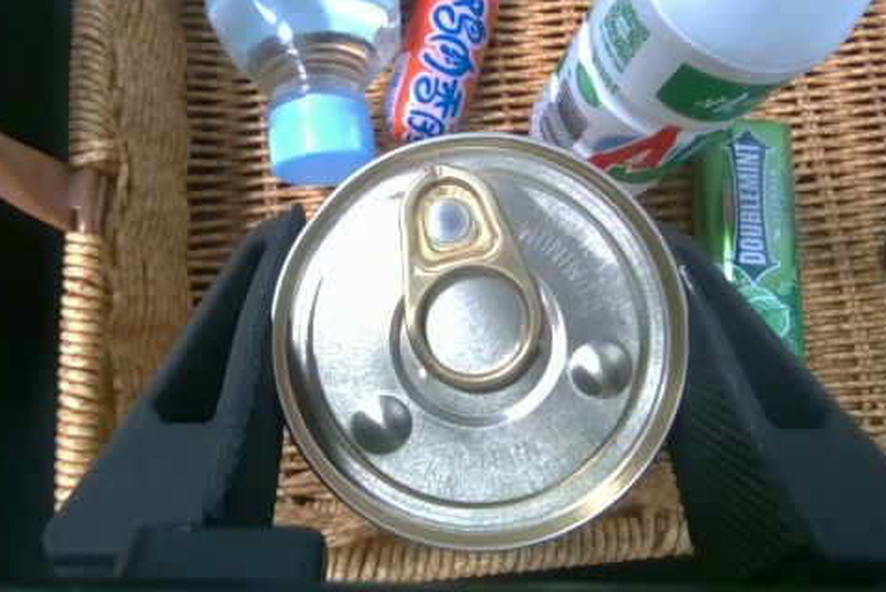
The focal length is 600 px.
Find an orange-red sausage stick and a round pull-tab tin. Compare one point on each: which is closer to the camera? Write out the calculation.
Orange-red sausage stick: pixel (445, 36), depth ≈ 19.8 cm
Round pull-tab tin: pixel (480, 336), depth ≈ 9.8 cm
Compare the depths: 9.8 < 19.8
Answer: round pull-tab tin
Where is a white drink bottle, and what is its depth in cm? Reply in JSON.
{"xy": [703, 36], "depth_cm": 12.2}
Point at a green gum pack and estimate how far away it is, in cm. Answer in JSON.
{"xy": [753, 223], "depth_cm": 19.6}
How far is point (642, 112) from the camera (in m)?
0.151
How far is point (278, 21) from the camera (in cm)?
17.2
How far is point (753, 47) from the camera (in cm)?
12.0
